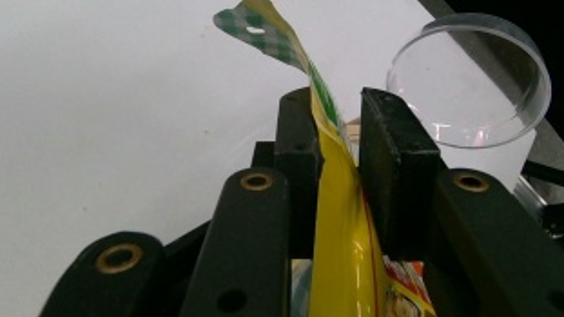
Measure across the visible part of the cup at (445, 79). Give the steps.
Physical span ~ 7.8 cm
Opposite edges: (394, 58), (539, 119)
Span in pixels = sqrt((539 - 394)**2 + (119 - 58)**2) = 157 px
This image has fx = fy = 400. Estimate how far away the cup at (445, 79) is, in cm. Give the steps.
Depth = focal length * physical span / span in pixels = 400 * 7.8 / 157 = 19.9 cm
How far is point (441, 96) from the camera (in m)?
0.223
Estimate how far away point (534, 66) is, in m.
0.185
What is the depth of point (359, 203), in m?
0.091
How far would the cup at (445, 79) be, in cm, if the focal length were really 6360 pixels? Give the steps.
Depth = focal length * physical span / span in pixels = 6360 * 7.8 / 157 = 316.0 cm
